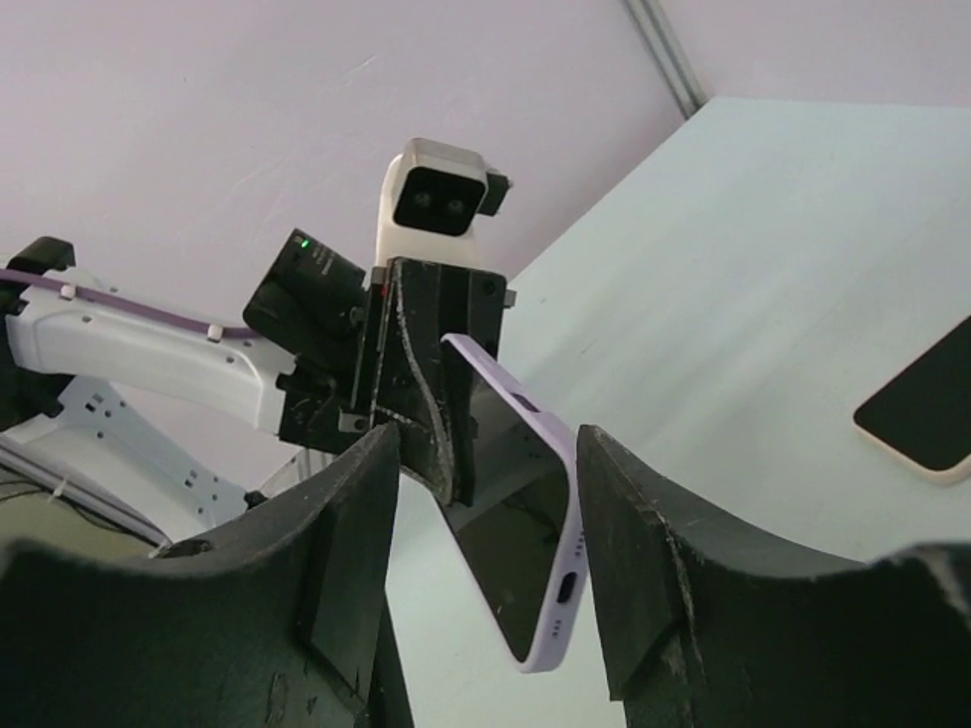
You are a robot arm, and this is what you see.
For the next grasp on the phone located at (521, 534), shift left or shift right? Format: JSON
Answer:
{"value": "right"}
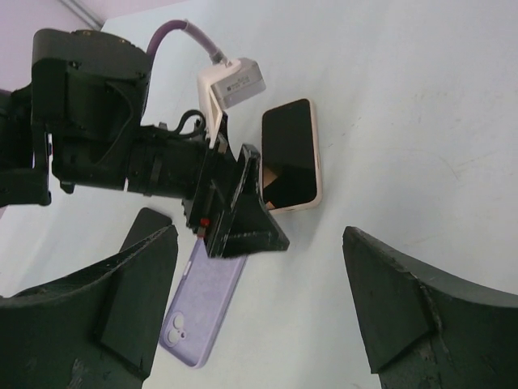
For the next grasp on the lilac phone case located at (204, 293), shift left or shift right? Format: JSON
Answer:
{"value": "left"}
